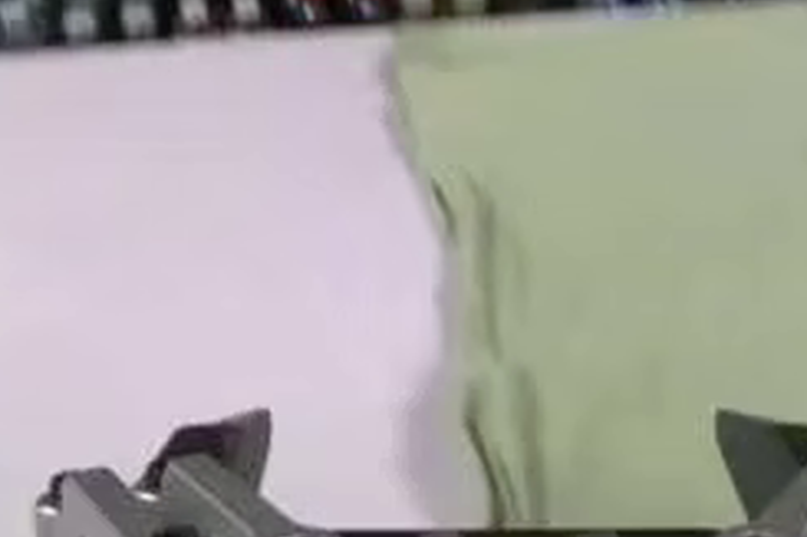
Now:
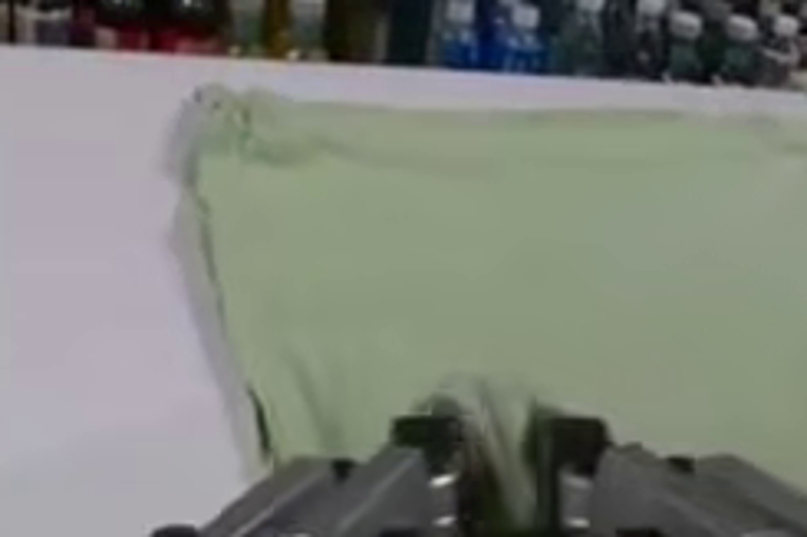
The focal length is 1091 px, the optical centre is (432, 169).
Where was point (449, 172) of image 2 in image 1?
[545, 84]
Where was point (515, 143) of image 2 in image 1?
[597, 59]
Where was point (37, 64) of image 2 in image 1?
[249, 48]
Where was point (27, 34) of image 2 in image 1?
hidden
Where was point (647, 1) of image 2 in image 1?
out of view
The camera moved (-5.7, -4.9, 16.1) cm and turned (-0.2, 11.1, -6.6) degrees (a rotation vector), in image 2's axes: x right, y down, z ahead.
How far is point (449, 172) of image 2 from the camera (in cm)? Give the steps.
In image 1: (545, 84)
Lens distortion: small
Without the rotation = (545, 84) rotated by (0.2, -11.1, 6.6) degrees = (343, 82)
Shift in x = 343 - 449 = -106 px
Pixels from centre = 343 - 432 = -89 px
Depth = (focal length * move right - pixels from centre * move ahead) / shift = (1091 * (-5.7) - (-89) * 16.1) / (-106) = (-6218.7 - (-1432.9)) / (-106) = -4785.8 / (-106) = 45.1 cm
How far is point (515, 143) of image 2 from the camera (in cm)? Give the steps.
In image 1: (597, 59)
Lens distortion: small
Without the rotation = (597, 59) rotated by (0.2, -11.1, 6.6) degrees = (396, 64)
Shift in x = 396 - 515 = -119 px
Pixels from centre = 396 - 432 = -36 px
Depth = (focal length * move right - pixels from centre * move ahead) / shift = (1091 * (-5.7) - (-36) * 16.1) / (-119) = (-6218.7 - (-579.6)) / (-119) = -5639.1 / (-119) = 47.4 cm
